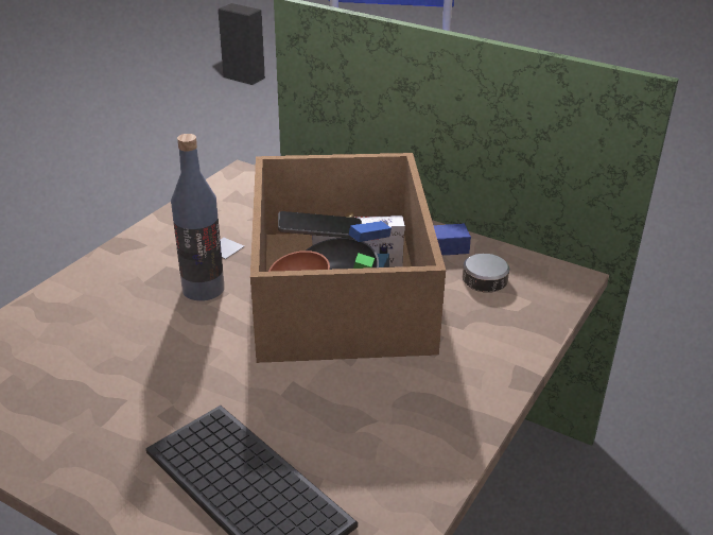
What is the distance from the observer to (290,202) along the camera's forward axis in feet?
5.509

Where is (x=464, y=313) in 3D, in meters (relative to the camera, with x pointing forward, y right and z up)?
(1.513, 0.190, -0.081)

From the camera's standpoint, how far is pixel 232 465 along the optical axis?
1.194 metres

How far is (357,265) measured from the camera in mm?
1424

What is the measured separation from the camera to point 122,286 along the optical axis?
157.2 centimetres

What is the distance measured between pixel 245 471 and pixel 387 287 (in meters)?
0.354

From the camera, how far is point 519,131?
1.779m

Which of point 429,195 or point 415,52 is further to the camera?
point 429,195

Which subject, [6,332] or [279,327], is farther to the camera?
[6,332]

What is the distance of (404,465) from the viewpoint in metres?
1.218

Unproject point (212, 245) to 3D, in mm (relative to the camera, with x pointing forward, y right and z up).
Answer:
(1487, -248, 38)

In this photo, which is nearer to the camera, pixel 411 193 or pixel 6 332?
pixel 6 332

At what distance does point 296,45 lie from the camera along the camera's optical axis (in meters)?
1.973

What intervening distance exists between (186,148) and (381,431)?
54.9 cm

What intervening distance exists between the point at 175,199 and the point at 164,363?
0.896 feet

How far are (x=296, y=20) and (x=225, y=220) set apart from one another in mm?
509

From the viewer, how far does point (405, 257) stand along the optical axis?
1.654 metres
